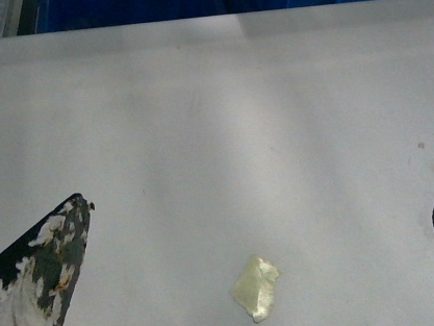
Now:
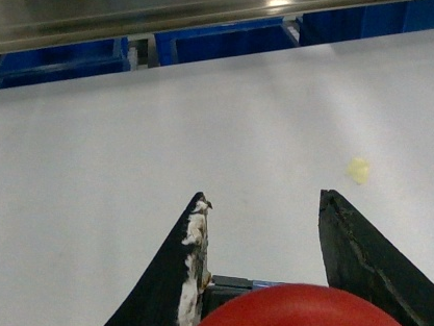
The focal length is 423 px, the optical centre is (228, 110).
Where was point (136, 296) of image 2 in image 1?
on the gripper
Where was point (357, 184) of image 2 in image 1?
[254, 322]
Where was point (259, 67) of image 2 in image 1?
[116, 53]
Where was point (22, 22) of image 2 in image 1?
out of view
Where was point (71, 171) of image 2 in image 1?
out of view
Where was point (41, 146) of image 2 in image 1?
out of view
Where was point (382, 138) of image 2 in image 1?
[306, 209]
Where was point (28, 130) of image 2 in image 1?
out of view
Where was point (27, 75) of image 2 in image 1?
out of view
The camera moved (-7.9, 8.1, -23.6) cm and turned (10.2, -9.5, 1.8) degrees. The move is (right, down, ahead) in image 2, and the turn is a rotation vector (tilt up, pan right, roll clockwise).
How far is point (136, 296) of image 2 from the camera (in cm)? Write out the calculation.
Match in image 1: it moves with the camera, so can't triangulate
Estimated depth: about 6.8 cm
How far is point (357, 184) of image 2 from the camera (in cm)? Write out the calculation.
Match in image 1: (254, 322)
Lens distortion: small
Without the rotation = (254, 322) rotated by (-10.2, 9.5, -1.8) degrees = (342, 432)
Parallax in y = 432 - 184 = 248 px
Pixels from centre = 432 - 110 = 322 px
Depth = (focal length * move down - pixels from centre * move ahead) / parallax = (423 * 8.1 - 322 * (-23.6)) / 248 = (3426.3 - (-7599.2)) / 248 = 11025.5 / 248 = 44.5 cm
